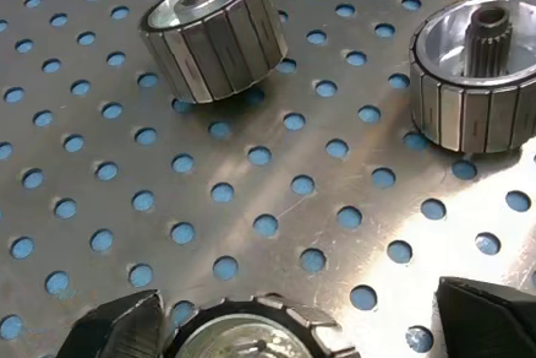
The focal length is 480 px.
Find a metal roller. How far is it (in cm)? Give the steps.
Position in the image: (213, 37)
Endpoints: (158, 64), (273, 6)
Size in pixels = √((273 - 158)² + (64 - 6)²) = 129 px
Actual size ≈ 3.4 cm
Depth = focal length × actual size / size in pixels = 480 × 3.4 / 129 = 12.7 cm
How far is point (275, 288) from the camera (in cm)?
11.4
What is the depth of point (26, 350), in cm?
11.4
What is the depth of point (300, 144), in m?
0.132
